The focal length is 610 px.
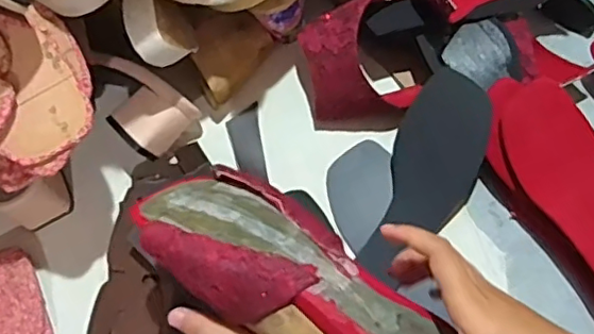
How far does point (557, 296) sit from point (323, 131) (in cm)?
26.9

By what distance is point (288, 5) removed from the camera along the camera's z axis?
22.16 inches

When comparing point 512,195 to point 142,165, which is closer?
point 512,195

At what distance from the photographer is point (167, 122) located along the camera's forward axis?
22.82 inches

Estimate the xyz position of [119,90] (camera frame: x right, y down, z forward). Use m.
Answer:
(-0.178, -0.081, 0.652)

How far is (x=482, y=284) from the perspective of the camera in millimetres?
366

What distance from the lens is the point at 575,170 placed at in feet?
1.670

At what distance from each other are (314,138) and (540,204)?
225 mm

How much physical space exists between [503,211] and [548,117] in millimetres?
103

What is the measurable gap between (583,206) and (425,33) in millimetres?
216

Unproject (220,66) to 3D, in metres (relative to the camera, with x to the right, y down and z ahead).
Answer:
(-0.071, -0.099, 0.595)

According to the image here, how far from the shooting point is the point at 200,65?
592mm

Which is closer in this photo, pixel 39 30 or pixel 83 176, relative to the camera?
pixel 39 30

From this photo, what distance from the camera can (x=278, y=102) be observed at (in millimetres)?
633

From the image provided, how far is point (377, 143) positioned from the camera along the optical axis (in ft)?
1.951

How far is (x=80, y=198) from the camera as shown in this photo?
2.042 feet

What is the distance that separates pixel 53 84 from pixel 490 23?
0.379 meters

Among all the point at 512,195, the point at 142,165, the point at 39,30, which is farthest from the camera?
the point at 142,165

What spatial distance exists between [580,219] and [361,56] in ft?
0.902

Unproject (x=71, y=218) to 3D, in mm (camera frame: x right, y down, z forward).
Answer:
(-207, 45, 616)

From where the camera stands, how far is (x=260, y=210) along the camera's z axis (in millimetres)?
423

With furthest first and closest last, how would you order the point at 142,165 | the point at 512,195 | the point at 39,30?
the point at 142,165 → the point at 512,195 → the point at 39,30

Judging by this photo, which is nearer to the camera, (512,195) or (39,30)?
(39,30)
